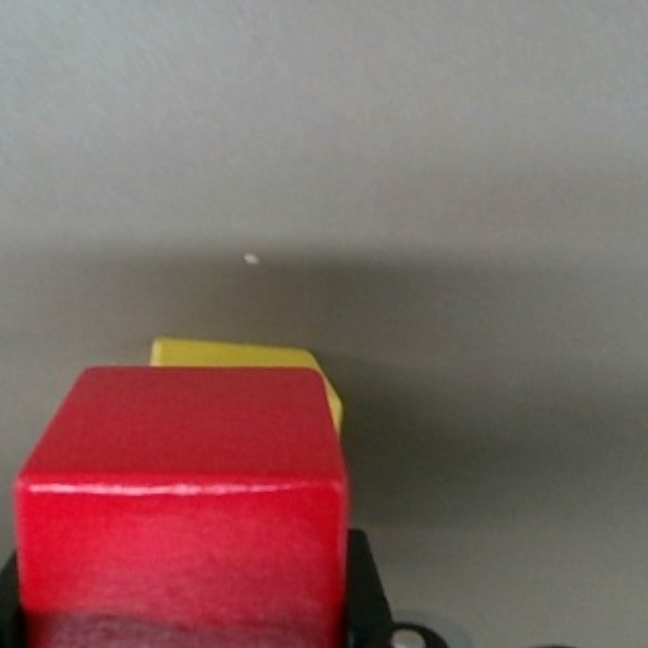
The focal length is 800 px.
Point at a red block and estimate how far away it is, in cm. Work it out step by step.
Position in the image: (182, 494)
Opposite edges: (19, 558), (344, 558)
Span in the image = 344 - 19 = 325 px
Physical span ≈ 5.1 cm
Depth = focal length × physical span / span in the image = 800 × 5.1 / 325 = 12.6 cm
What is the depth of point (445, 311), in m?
0.255
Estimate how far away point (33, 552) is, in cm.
12.4
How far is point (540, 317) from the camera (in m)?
0.258
